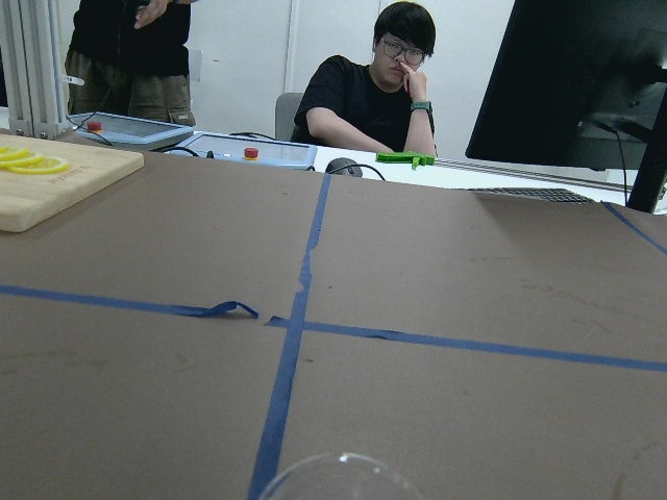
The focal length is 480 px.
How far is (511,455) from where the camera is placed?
0.783 feet

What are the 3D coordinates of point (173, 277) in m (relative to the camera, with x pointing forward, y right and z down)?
(0.362, -0.121, 0.022)

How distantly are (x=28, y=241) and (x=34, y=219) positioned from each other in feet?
0.10

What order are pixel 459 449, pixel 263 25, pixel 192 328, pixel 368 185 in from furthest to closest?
pixel 263 25, pixel 368 185, pixel 192 328, pixel 459 449

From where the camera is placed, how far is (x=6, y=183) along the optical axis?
0.45 m

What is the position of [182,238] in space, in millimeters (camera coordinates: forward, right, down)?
(429, -135, -9)

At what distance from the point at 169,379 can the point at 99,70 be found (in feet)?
5.09

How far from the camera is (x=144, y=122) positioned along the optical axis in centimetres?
120.4

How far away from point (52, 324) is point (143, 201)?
23.0 cm

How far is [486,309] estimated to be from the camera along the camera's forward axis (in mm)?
374

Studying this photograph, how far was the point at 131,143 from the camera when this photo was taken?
40.33 inches

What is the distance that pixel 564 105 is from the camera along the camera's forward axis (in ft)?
2.38

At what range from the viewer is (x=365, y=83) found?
154.9 cm

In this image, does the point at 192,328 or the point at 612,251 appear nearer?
the point at 192,328

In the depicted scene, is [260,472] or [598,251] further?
[598,251]

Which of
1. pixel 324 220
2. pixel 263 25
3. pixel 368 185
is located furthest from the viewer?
pixel 263 25

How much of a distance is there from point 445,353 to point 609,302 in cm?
19.2

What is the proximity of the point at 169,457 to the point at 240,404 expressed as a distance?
0.04 meters

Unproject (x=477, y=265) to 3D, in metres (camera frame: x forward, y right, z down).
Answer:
(0.455, 0.135, 0.016)

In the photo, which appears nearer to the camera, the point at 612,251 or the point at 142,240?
the point at 142,240

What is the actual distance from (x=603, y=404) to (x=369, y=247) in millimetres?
236

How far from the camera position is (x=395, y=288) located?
38.9cm

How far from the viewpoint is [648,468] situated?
0.793ft
